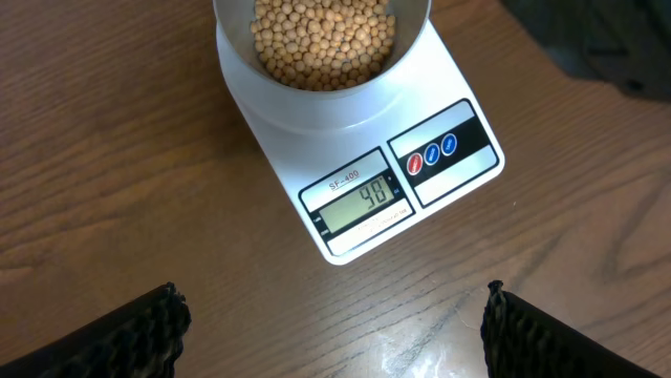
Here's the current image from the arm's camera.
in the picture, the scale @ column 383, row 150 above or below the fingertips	above
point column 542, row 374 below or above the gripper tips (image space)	below
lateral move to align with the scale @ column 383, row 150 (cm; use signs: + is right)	3
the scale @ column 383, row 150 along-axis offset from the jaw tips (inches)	6
